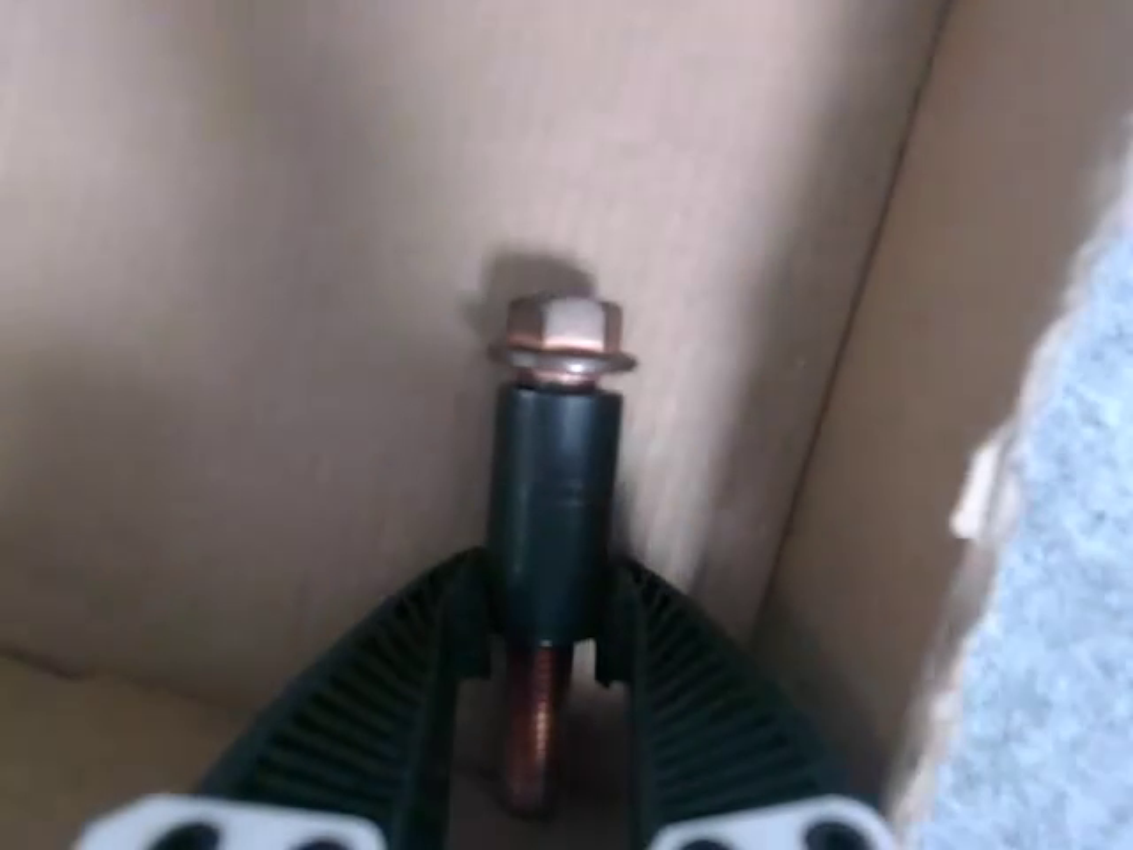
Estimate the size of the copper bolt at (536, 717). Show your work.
Physical size ≈ 2.5 cm
Opposite edges: (532, 817), (539, 649)
Size in the image = √((539 - 532)² + (817 - 649)²) = 168 px
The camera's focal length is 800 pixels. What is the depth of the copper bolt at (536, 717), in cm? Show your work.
Depth = focal length · physical size / size in the image = 800 · 2.5 / 168 = 11.9 cm
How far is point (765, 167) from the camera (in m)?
0.139
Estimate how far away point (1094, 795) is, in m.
0.136
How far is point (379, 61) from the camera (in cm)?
13.4
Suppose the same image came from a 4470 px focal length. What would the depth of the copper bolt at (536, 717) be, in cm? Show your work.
Depth = focal length · physical size / size in the image = 4470 · 2.5 / 168 = 66.5 cm
